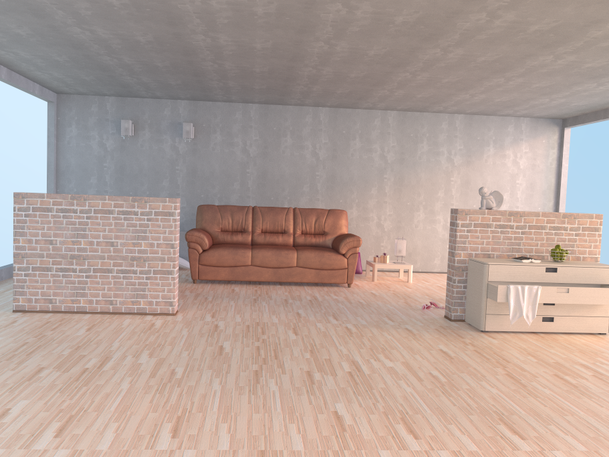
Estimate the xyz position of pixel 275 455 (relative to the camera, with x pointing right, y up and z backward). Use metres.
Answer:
(-0.13, -0.98, -2.53)

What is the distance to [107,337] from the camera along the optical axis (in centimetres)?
445

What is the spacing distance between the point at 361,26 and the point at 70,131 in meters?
5.56

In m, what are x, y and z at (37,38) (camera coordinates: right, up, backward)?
(-2.45, 1.74, -5.46)

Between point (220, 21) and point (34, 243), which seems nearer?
point (220, 21)

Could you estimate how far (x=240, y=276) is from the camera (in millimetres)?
7275

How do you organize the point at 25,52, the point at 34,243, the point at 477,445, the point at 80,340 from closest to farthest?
the point at 477,445 < the point at 80,340 < the point at 34,243 < the point at 25,52

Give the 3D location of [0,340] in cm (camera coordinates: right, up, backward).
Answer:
(-218, -81, -423)

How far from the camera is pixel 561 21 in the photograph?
4408 mm

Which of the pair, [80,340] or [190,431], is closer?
[190,431]

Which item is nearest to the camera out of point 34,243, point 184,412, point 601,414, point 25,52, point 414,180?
point 184,412

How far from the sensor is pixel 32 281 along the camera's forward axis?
17.1 feet

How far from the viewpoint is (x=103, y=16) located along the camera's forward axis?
4.69 meters

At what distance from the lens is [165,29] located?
4.99 meters

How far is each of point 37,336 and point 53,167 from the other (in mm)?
4844

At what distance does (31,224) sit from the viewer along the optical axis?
5.18 m

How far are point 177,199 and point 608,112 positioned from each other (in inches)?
241

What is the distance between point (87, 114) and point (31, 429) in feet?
22.3

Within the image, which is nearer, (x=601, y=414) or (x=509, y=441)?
(x=509, y=441)

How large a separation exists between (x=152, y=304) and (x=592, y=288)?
3792mm

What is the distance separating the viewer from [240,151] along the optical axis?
8.91 metres

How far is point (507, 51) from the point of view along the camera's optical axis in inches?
209

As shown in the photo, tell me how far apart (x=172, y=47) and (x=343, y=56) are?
5.31 feet
